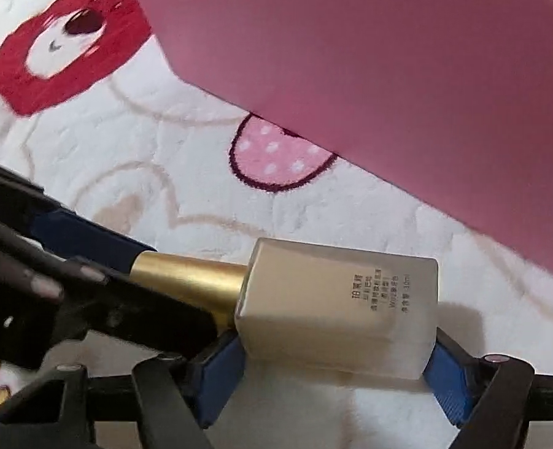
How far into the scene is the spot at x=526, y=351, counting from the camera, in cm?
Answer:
14.7 cm
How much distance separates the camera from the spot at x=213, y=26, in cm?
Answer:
20.6 cm
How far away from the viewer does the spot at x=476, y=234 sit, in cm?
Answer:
18.1 cm
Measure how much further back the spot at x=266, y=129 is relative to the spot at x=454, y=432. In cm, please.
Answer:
10.7 cm
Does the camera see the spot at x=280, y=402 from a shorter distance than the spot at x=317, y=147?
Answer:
yes
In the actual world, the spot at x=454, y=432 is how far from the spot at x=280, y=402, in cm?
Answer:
6.4 cm
